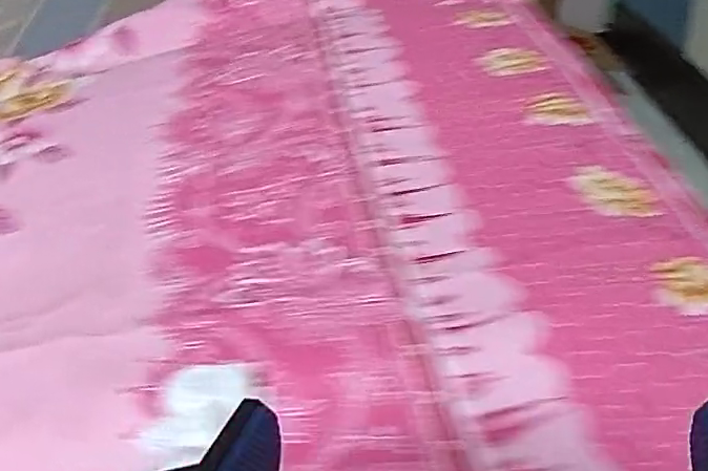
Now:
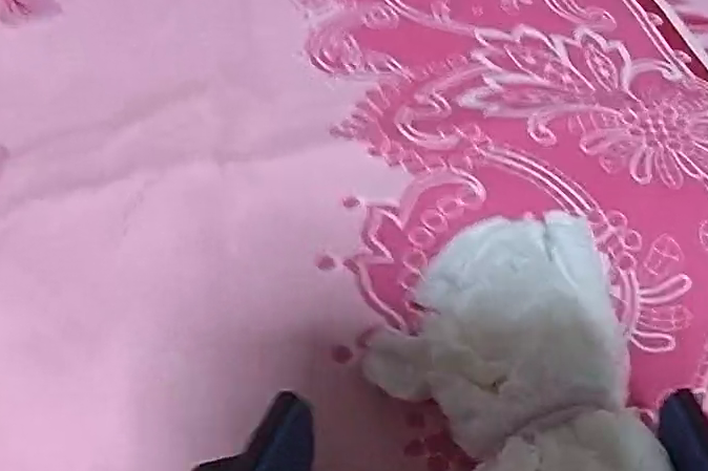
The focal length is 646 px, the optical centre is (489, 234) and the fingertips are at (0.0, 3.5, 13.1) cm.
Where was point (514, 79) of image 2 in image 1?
[255, 281]
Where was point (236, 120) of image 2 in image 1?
[97, 311]
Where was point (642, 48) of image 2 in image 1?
[351, 249]
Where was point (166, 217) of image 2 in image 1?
[55, 364]
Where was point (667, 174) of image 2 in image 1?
[321, 338]
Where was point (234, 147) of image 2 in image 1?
[93, 327]
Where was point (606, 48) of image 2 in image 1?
[322, 254]
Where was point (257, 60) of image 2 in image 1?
[117, 271]
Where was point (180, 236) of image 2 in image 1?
[60, 375]
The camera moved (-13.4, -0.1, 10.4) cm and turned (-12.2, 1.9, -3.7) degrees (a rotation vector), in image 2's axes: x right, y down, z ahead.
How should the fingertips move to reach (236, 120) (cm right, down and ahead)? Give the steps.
In image 1: (97, 311)
Lens distortion: too large to triangulate
Depth by eye ≈ 17.5 cm
Right of the camera ≈ -7.3 cm
Down from the camera ≈ -3.3 cm
From the fingertips = (right, down, depth) − fingertips = (-7.3, -3.3, 17.5) − (0.0, 3.5, 13.1) = (-7.3, -6.8, 4.4) cm
Between the fingers? no
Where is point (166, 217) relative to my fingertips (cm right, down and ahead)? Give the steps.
In image 1: (55, 364)
Lens distortion: too large to triangulate
Depth by eye ≈ 15.2 cm
Right of the camera ≈ -8.3 cm
Down from the camera ≈ -0.4 cm
From the fingertips = (right, down, depth) − fingertips = (-8.3, -0.4, 15.2) − (0.0, 3.5, 13.1) = (-8.3, -3.9, 2.1) cm
Between the fingers? no
